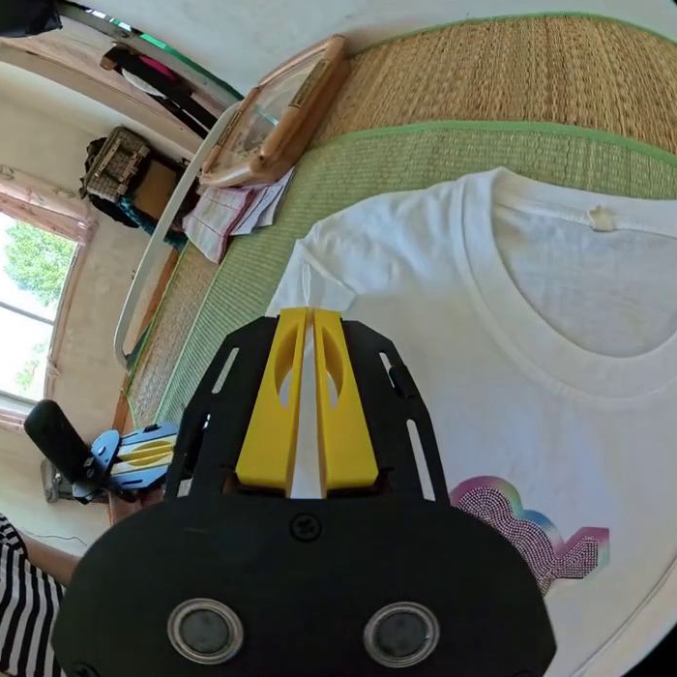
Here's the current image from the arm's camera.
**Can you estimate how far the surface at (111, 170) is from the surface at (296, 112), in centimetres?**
I'd say 184.1 cm.

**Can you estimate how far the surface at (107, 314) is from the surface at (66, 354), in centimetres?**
I'd say 68.9 cm.

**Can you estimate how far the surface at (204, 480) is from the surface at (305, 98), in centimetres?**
I'd say 52.1 cm.

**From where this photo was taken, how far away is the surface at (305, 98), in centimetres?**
It's 34.1 cm away.

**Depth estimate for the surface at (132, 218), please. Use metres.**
The camera is 1.566 m from the surface at (132, 218).

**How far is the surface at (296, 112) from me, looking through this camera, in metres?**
The depth is 0.347 m.

